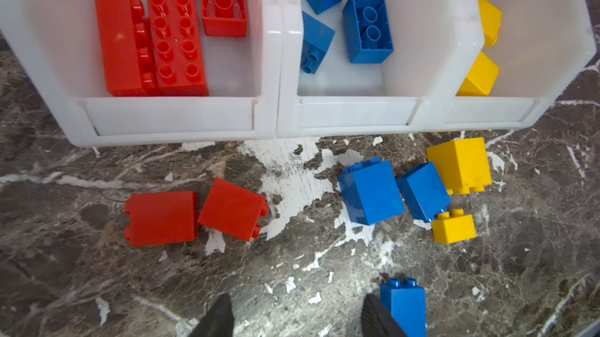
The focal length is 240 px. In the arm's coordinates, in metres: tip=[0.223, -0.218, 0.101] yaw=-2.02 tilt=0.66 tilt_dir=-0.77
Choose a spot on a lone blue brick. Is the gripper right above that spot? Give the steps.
Lone blue brick: at (404, 308)
Spot straight below the gripper: (265, 261)
Offset right in the image ~ 0.109 m
Offset up in the image ~ -0.036 m
Image right, in the arm's axes = (cos(yaw), sin(yaw)) = (cos(-2.02), sin(-2.02)) = (-0.434, -0.901)
Image up, in the arm's axes = (-sin(yaw), cos(yaw)) = (0.901, -0.434)
Move = offset right * image right + offset up * image up = 0.109 * (-0.434, -0.901) + (-0.036) * (0.901, -0.434) = (-0.080, -0.083) m
Target = tip + move = (0.223, -0.218) + (-0.080, -0.083) = (0.143, -0.301) m
Length of the move = sqrt((-0.080)**2 + (-0.083)**2) = 0.115 m
Lined up (within 0.02 m)? 0.115 >= 0.02, so no
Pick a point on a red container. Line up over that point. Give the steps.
Red container: at (163, 120)
Spot straight below the gripper: (265, 261)
Offset right in the image ~ -0.067 m
Offset up in the image ~ 0.086 m
Image right, in the arm's axes = (cos(yaw), sin(yaw)) = (cos(-2.02), sin(-2.02)) = (-0.434, -0.901)
Image up, in the arm's axes = (-sin(yaw), cos(yaw)) = (0.901, -0.434)
Move = offset right * image right + offset up * image up = -0.067 * (-0.434, -0.901) + 0.086 * (0.901, -0.434) = (0.107, 0.023) m
Target = tip + move = (0.223, -0.218) + (0.107, 0.023) = (0.330, -0.195) m
Length of the move = sqrt(0.107**2 + 0.023**2) = 0.109 m
Lined up to begin with (within 0.02 m)? 0.109 >= 0.02, so no
